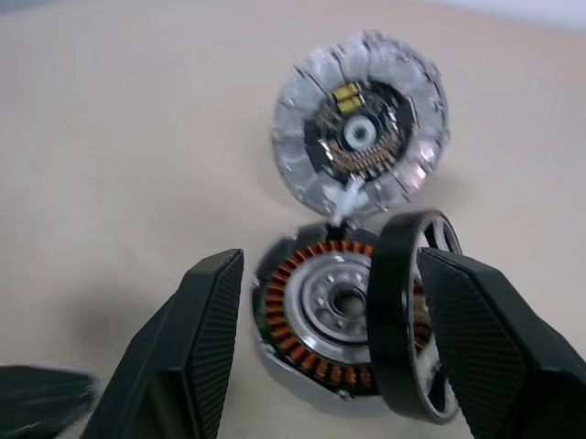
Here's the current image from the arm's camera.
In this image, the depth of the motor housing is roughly 15.8 centimeters.
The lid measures 9.0 centimeters across.
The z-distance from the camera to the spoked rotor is 10.9 centimeters.
